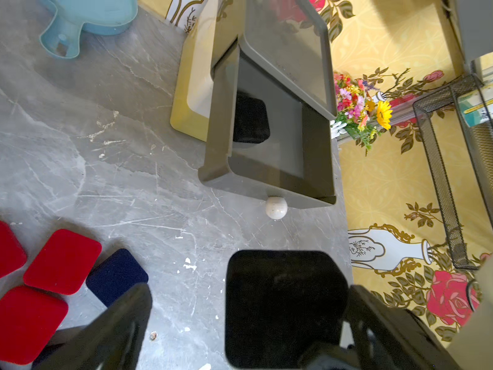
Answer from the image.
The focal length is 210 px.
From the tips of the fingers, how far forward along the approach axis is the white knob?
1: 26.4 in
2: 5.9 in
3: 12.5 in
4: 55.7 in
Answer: 2
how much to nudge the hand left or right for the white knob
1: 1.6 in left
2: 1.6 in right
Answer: 2
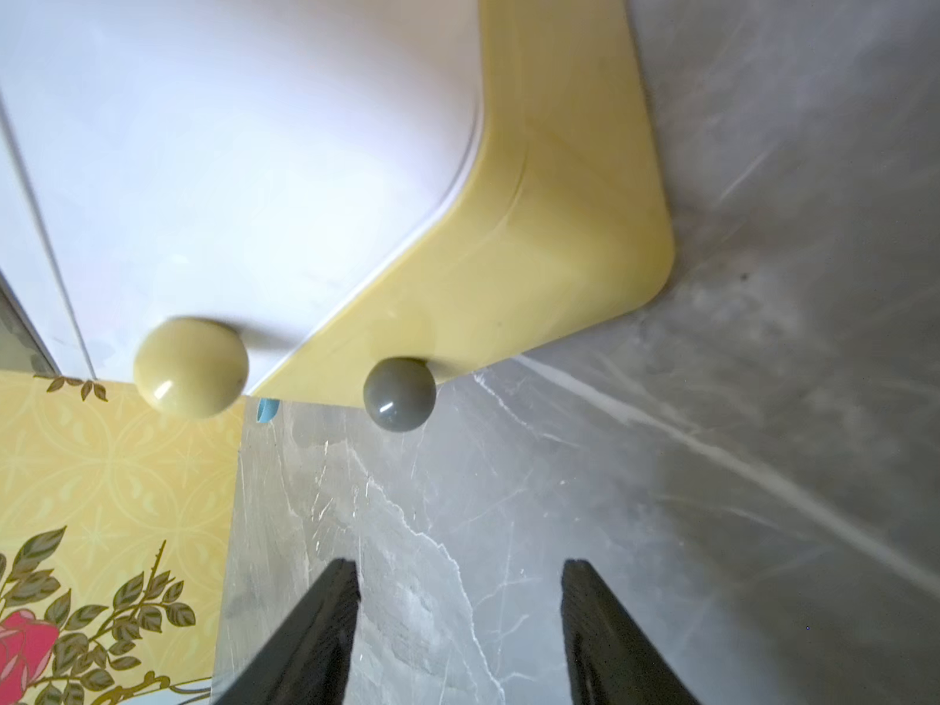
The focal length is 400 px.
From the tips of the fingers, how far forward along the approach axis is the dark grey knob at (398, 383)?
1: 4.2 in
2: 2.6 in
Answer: 2
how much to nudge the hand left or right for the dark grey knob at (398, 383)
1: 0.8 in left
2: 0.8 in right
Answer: 1
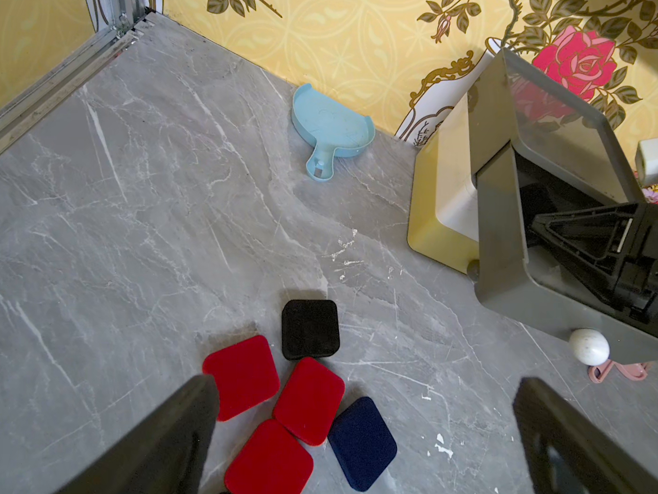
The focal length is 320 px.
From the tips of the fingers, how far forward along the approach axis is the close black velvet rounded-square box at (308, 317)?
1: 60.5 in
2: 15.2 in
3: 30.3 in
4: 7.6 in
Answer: 4
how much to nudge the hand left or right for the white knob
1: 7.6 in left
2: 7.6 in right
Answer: 2
